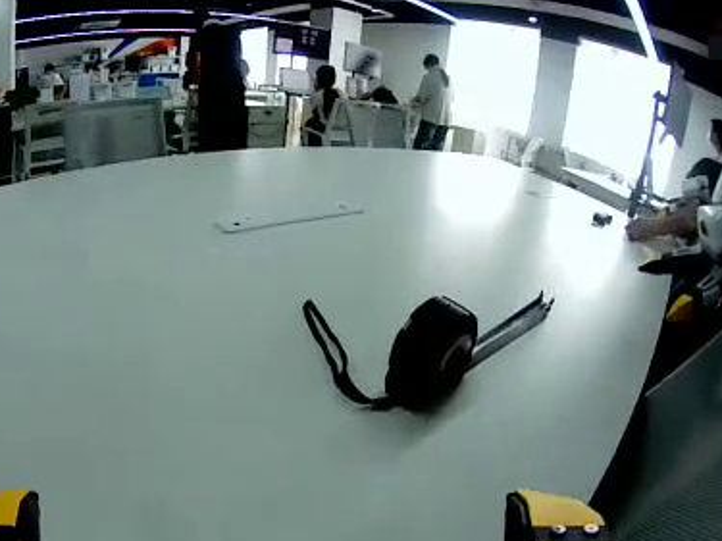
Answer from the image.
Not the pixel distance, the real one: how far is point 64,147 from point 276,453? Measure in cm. That's roughly 160.4cm.
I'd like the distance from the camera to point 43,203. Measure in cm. It's 63.3cm away.
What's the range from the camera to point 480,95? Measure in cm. About 571.8cm from the camera.
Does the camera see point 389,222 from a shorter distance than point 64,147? Yes
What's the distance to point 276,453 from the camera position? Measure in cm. Point 276,453 sits about 26.5cm away.
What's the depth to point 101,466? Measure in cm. Approximately 21.2cm.
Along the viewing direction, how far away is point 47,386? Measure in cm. About 25.8cm.
